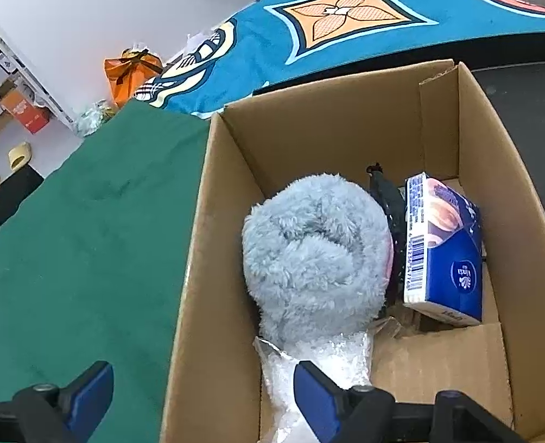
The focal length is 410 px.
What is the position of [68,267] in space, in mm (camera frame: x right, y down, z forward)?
(-203, 43, 365)

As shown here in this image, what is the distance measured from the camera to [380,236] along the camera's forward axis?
0.618ft

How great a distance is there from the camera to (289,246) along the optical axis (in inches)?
7.46

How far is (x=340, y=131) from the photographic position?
0.240m

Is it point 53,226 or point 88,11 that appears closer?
point 53,226

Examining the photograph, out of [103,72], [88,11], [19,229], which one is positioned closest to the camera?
[19,229]

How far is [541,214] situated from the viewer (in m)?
0.133

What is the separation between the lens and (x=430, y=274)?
0.588 feet

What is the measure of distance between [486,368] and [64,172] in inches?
19.92

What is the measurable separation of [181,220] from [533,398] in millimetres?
298

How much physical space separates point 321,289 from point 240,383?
0.197 ft

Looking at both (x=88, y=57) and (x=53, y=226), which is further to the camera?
(x=88, y=57)

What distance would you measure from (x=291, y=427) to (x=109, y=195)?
1.068 ft

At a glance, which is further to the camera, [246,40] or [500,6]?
[246,40]

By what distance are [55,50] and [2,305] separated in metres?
1.161

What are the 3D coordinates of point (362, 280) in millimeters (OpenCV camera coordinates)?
(41, 26, 180)

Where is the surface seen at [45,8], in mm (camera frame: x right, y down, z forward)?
(-722, -759, 1079)

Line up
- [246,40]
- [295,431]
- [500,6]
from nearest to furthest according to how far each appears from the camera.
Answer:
[295,431] < [500,6] < [246,40]

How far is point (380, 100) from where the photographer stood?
0.223 meters

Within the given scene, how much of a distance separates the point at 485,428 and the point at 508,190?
0.126 m

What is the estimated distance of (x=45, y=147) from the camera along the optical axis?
158.3 cm

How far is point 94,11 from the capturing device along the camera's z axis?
1.191 meters

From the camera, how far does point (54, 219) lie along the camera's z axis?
16.71 inches
